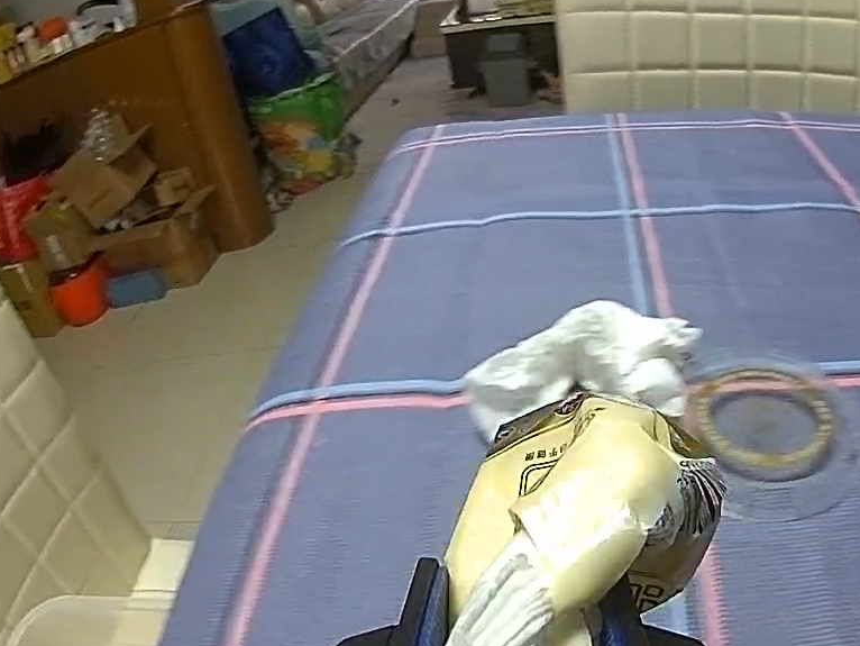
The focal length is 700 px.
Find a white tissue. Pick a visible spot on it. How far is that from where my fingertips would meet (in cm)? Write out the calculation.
Where the fingertips would meet: at (518, 600), depth ≈ 13.1 cm
White tissue: at (606, 349), depth ≈ 27.3 cm
Ahead = object depth - fingertip depth = 27.3 - 13.1 = 14.2 cm
Right of the fingertips ≈ 3.5 cm
Down from the fingertips ≈ -6.3 cm
Total distance = sqrt(ahead^2 + right^2 + down^2) = sqrt(14.2^2 + 3.5^2 + (-6.3)^2) = 15.9 cm
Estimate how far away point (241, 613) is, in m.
0.23
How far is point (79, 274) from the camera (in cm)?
193.2
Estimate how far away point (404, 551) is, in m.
0.24
